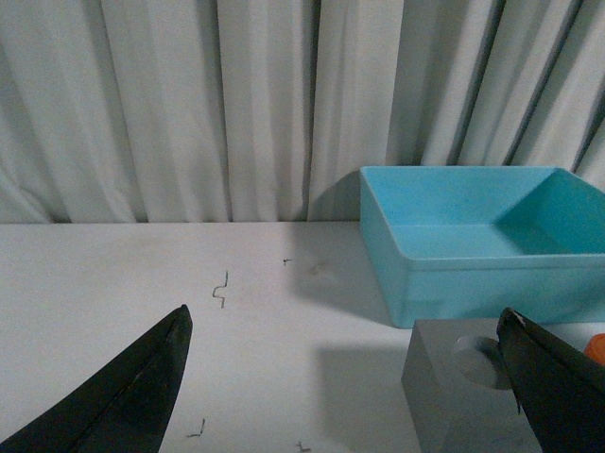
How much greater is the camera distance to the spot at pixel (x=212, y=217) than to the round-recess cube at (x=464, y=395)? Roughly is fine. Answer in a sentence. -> The additional distance from the camera to the spot at pixel (x=212, y=217), beyond the round-recess cube at (x=464, y=395), is 0.36 m.
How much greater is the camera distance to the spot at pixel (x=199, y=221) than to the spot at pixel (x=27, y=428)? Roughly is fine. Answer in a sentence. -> The additional distance from the camera to the spot at pixel (x=199, y=221), beyond the spot at pixel (x=27, y=428), is 0.55 m.
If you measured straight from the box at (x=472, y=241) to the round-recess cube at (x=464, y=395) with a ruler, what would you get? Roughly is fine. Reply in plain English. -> Straight-line distance, the box at (x=472, y=241) to the round-recess cube at (x=464, y=395): 0.37 m.
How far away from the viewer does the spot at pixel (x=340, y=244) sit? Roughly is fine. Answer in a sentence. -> Looking through the camera, the spot at pixel (x=340, y=244) is about 0.56 m away.
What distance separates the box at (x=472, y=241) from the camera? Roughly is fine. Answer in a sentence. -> The image puts the box at (x=472, y=241) at a depth of 0.58 m.
